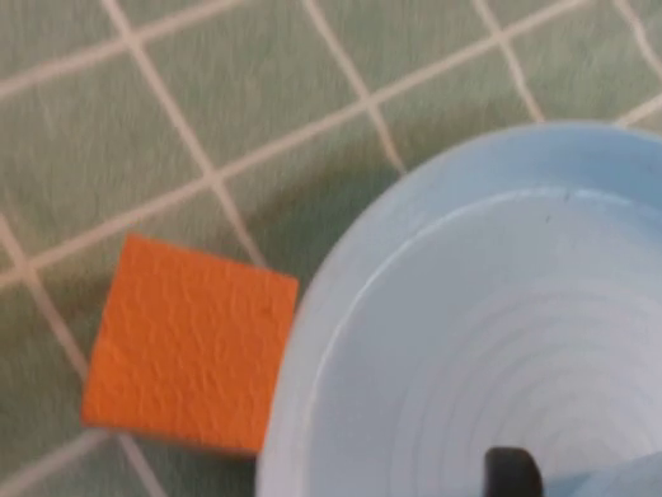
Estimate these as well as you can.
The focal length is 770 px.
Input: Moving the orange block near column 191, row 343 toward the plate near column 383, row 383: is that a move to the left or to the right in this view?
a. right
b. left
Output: a.
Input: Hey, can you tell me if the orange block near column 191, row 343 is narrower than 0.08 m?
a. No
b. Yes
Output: b.
